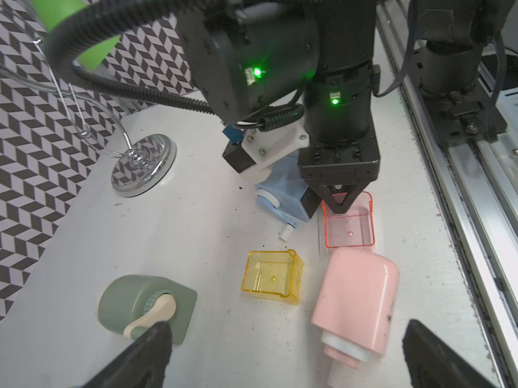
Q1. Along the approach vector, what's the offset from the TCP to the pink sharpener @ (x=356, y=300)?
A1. 2.3 in

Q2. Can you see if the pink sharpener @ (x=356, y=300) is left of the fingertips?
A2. no

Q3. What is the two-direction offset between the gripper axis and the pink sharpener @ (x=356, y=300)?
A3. 2.4 in right; 2.3 in down

